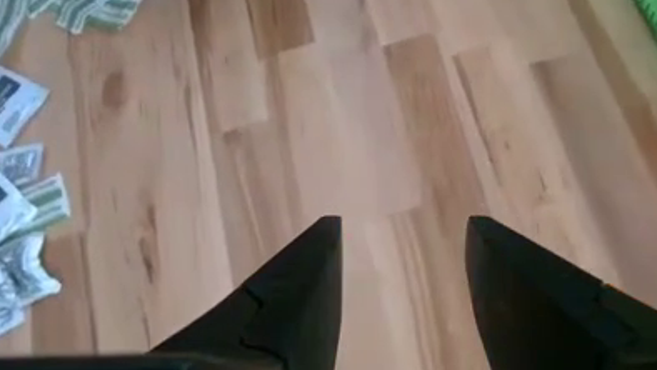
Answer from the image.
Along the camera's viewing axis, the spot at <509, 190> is 32.9 cm out.
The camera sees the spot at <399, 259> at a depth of 32.8 cm.
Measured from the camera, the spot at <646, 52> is 33.8 cm away.
